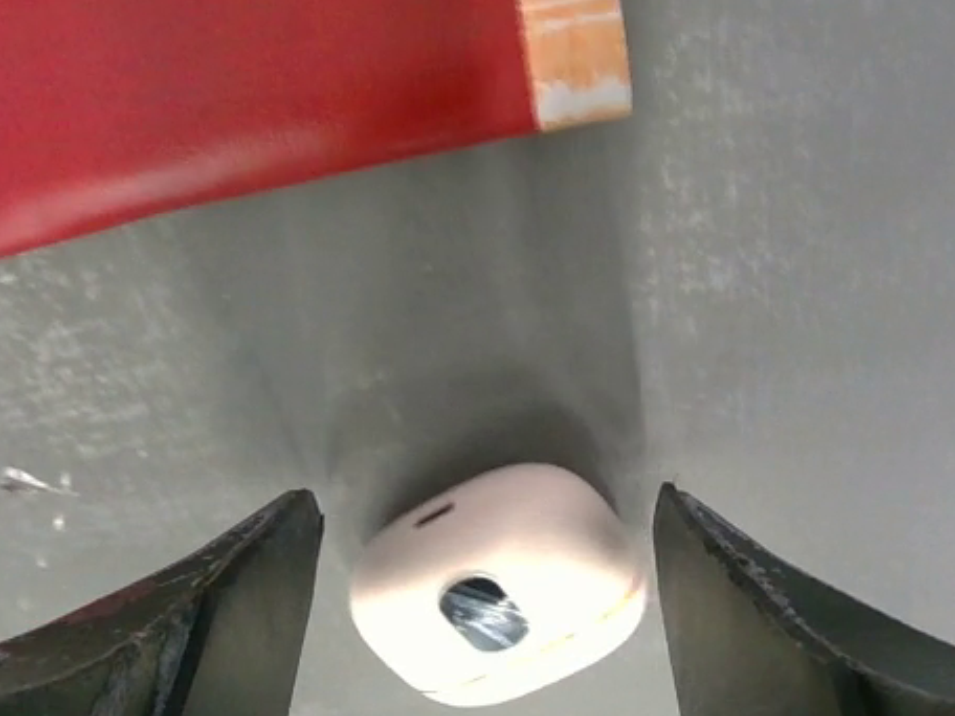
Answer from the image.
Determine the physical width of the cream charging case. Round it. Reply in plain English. 5 cm, roughly.
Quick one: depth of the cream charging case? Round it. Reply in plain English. It's 14 cm away.
